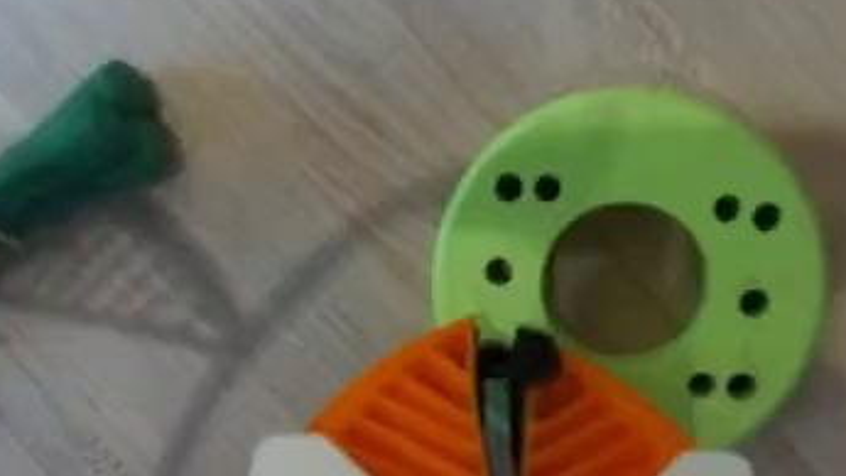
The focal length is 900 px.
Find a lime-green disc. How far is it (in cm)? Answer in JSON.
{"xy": [636, 145], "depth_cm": 18.6}
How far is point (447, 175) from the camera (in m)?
0.221
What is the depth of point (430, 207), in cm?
22.3
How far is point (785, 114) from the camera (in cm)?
21.0
